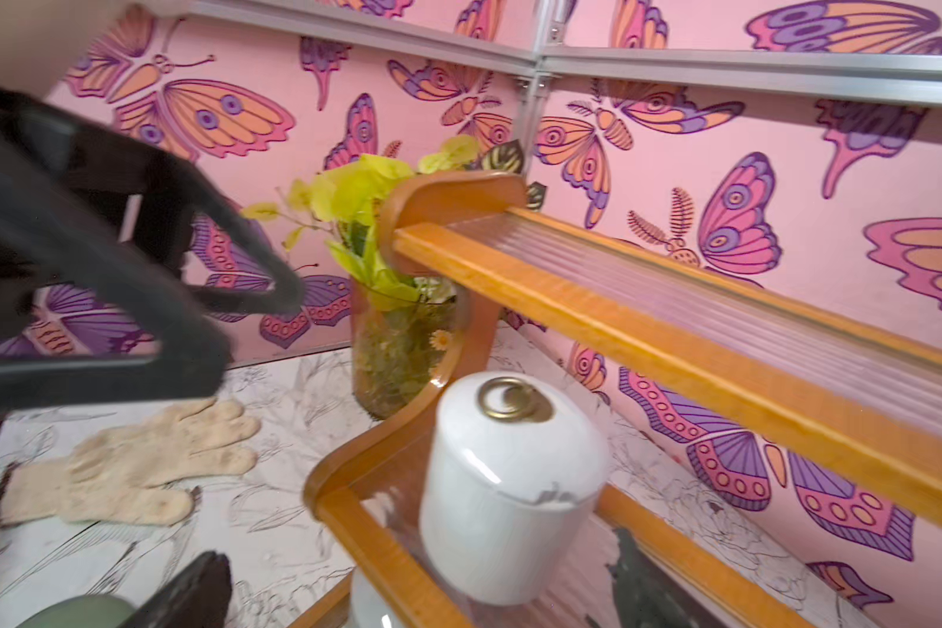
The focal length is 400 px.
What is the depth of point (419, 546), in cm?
20.9
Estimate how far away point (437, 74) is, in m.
0.564
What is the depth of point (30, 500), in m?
0.351
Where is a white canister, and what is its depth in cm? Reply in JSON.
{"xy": [519, 453], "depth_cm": 15.1}
